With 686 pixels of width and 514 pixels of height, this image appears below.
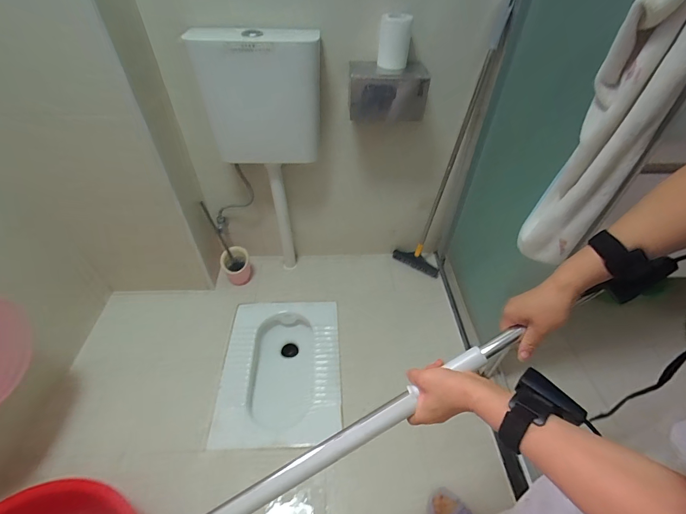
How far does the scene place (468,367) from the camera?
43.5 centimetres

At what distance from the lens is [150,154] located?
3.498 ft

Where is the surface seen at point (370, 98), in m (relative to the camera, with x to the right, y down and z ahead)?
(0.093, -0.535, 1.101)

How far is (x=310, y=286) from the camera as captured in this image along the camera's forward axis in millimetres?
1470

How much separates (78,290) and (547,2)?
1845 millimetres

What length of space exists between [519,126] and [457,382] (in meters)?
1.150

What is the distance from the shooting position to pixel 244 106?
99.5 cm

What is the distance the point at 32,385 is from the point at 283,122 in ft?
3.797

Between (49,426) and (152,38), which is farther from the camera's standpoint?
(49,426)

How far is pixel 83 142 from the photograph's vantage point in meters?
0.970

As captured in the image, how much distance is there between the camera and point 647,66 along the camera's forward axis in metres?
0.483

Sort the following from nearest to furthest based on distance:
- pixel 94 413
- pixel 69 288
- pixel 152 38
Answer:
pixel 152 38
pixel 94 413
pixel 69 288

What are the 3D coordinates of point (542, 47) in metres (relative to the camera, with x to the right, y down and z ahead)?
(0.612, -0.642, 0.999)

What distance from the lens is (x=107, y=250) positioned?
4.110 ft

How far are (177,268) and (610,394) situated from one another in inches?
61.56

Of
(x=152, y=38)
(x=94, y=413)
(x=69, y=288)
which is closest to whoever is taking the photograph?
(x=152, y=38)

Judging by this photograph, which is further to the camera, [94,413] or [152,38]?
[94,413]

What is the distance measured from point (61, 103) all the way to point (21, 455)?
3.373ft

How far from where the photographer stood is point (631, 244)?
357 millimetres

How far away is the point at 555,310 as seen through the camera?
40.1cm

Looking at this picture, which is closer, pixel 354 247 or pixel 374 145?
pixel 374 145

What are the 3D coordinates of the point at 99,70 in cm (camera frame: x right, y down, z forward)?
(-59.4, -45.5, 79.4)

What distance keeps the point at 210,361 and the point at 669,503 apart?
1228 millimetres
